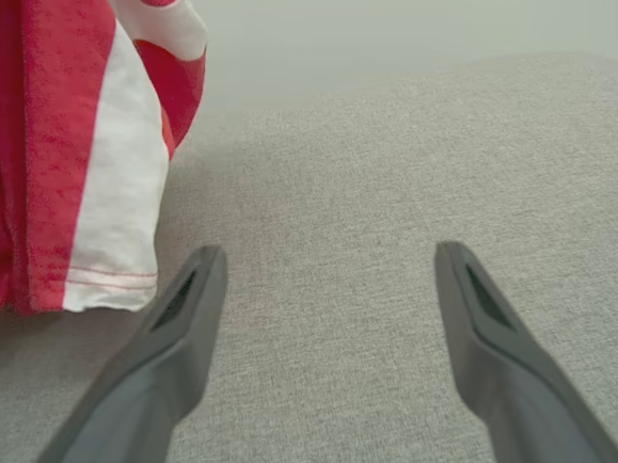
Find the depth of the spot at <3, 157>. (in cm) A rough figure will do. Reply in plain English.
It's about 19cm away.
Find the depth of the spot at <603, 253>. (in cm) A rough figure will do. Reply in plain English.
It's about 26cm away.
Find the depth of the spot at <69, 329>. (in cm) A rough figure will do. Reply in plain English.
It's about 26cm away.
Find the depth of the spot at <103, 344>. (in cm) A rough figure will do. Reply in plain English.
It's about 25cm away.
